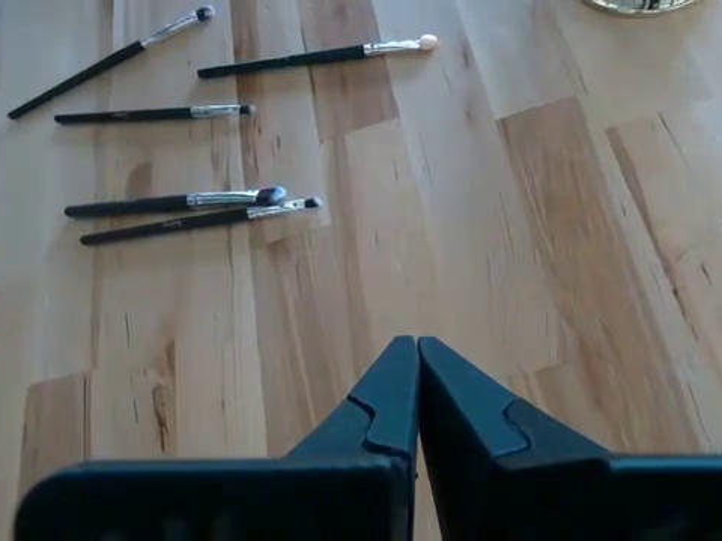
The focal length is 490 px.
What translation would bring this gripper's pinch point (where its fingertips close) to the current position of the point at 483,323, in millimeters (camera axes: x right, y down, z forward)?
(37, 3, 93)

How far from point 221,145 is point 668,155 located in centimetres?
22.1

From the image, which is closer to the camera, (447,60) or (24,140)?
(447,60)

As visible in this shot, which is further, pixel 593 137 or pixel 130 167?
pixel 130 167

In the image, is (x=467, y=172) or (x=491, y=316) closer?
(x=491, y=316)

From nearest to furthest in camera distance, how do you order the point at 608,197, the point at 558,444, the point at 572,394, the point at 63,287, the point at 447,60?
the point at 558,444, the point at 572,394, the point at 608,197, the point at 447,60, the point at 63,287

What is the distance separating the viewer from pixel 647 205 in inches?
7.83

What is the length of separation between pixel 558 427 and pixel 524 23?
24.0 cm

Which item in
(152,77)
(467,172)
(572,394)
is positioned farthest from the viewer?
(152,77)

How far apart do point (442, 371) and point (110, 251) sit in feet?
0.79

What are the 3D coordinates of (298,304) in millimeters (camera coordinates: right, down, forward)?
(-29, 16, 228)

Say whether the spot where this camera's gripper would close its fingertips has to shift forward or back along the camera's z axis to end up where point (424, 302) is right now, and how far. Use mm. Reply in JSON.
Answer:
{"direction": "forward", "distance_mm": 103}

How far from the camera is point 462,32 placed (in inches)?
10.02

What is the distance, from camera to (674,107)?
8.24 inches

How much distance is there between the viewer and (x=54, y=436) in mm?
241

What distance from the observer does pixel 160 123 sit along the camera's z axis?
29.3 cm

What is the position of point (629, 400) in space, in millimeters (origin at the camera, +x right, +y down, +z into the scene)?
(100, 48, 177)

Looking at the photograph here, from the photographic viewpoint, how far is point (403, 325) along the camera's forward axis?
21.1cm

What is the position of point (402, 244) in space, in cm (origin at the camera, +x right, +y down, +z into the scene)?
(1.9, -1.2, 22.4)

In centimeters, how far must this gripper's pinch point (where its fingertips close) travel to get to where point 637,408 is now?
11.5

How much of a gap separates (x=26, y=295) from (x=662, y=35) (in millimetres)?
355

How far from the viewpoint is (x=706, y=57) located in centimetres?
21.3

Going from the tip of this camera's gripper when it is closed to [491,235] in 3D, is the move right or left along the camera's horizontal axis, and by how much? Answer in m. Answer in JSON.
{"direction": "right", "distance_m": 0.043}

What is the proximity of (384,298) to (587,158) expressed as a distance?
0.11 metres

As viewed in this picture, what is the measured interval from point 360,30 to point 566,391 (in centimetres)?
21.7

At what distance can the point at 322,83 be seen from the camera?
269mm

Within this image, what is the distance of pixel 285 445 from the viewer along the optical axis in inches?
8.19
